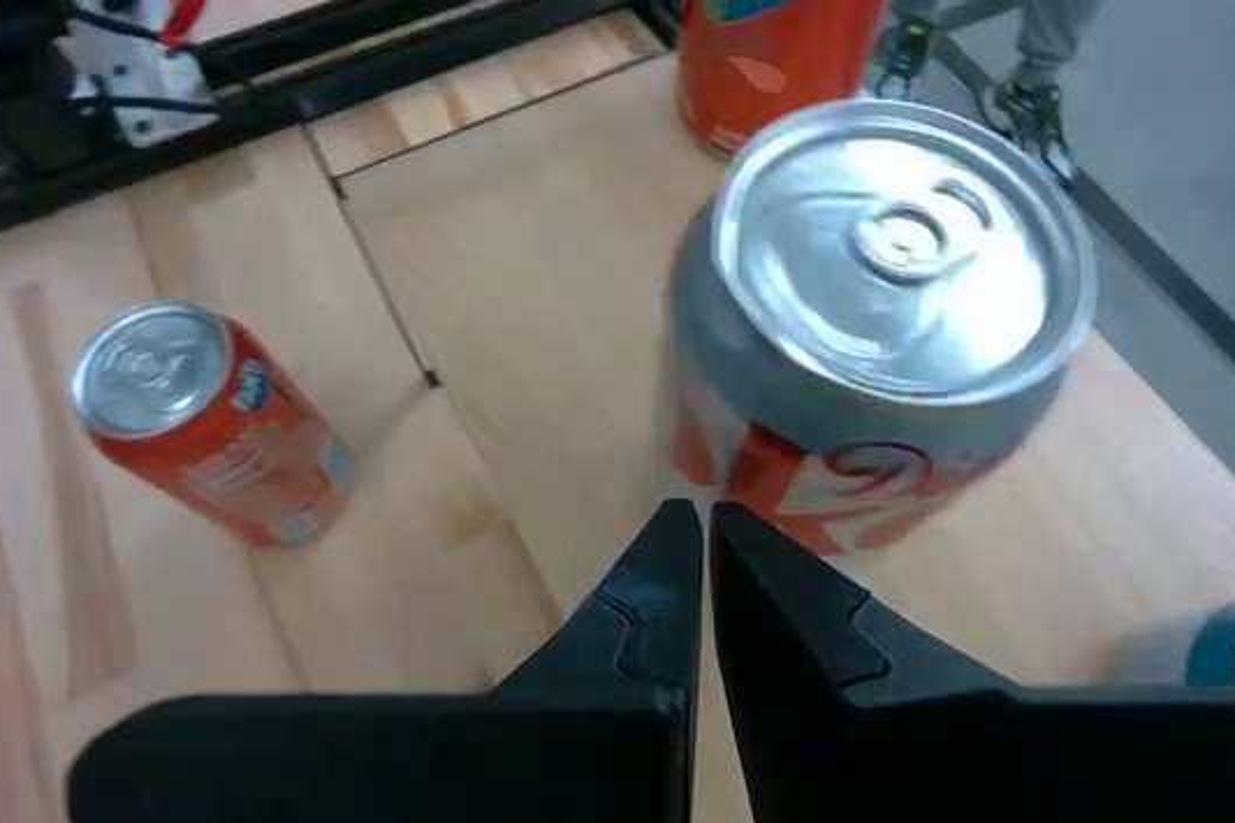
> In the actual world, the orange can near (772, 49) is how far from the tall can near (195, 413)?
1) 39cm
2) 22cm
2
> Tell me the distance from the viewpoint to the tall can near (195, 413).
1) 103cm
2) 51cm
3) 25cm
3
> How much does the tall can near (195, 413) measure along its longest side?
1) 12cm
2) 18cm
1
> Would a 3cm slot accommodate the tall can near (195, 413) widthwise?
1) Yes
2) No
2
